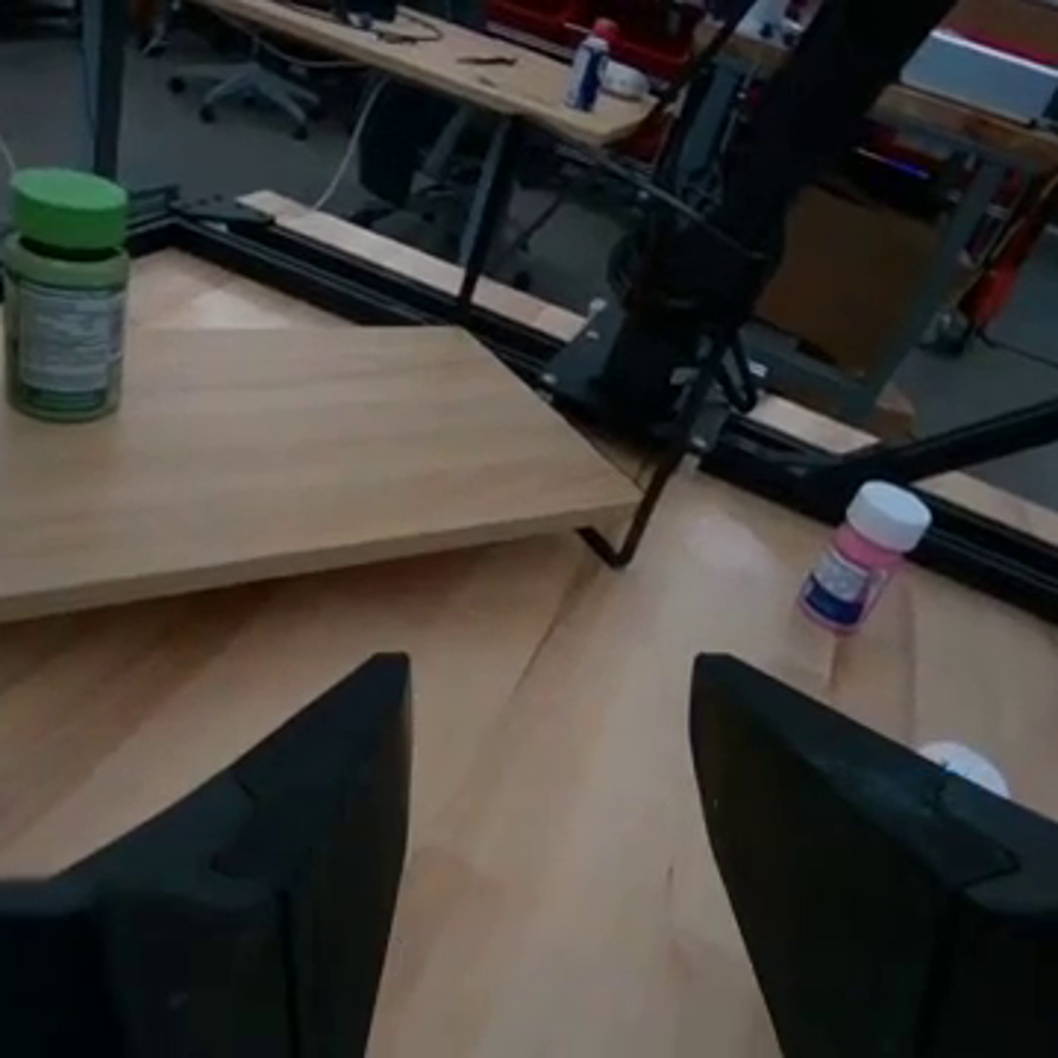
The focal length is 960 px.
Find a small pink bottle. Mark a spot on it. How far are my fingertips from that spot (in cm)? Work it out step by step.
Where the fingertips would meet: at (565, 703), depth ≈ 11.0 cm
Small pink bottle: at (877, 533), depth ≈ 49.3 cm
Forward = object depth - fingertip depth = 49.3 - 11.0 = 38.3 cm
Right of the fingertips ≈ 19.8 cm
Down from the fingertips ≈ -2.1 cm
Total distance = √(forward² + right² + down²) = √(38.3² + 19.8² + (-2.1)²) = 43.2 cm
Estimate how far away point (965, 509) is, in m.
0.645
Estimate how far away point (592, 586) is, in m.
0.496
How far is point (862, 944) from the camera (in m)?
0.070
